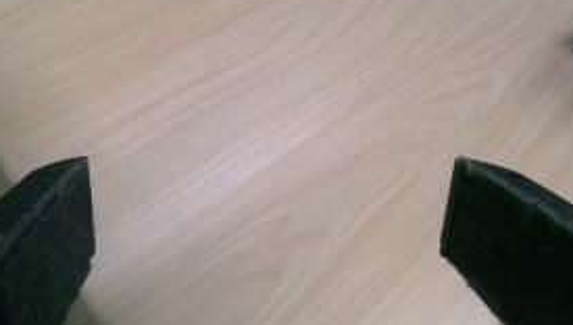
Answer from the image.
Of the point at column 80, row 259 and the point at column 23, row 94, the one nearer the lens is the point at column 80, row 259.
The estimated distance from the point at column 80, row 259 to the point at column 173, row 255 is 16.7 cm.
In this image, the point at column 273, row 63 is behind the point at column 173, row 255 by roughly 8.9 cm.
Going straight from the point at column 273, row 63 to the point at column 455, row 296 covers 19.4 cm.
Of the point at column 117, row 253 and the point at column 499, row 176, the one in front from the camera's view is the point at column 499, row 176.
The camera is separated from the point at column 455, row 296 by 27.6 cm.
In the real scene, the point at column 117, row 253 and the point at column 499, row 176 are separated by 20.6 cm, point to point.
